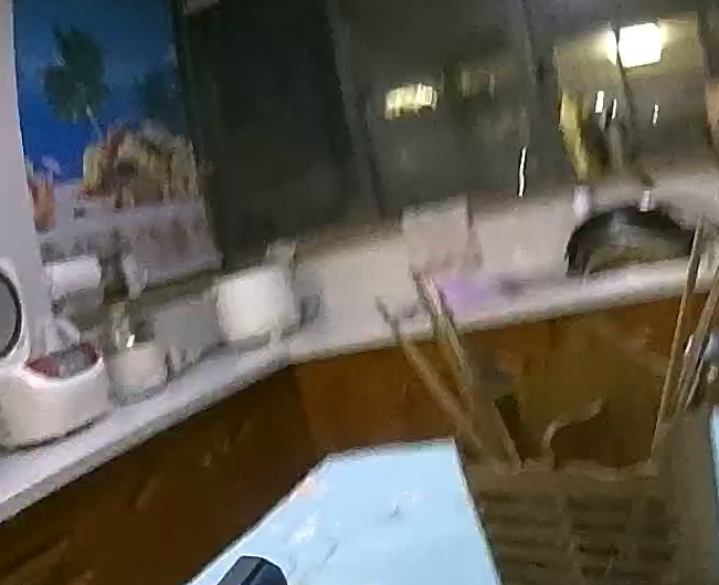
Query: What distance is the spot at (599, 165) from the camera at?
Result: approximately 1.87 m
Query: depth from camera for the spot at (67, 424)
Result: approximately 1.39 m
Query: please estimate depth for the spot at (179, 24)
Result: approximately 2.64 m
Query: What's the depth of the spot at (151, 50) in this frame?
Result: approximately 2.51 m
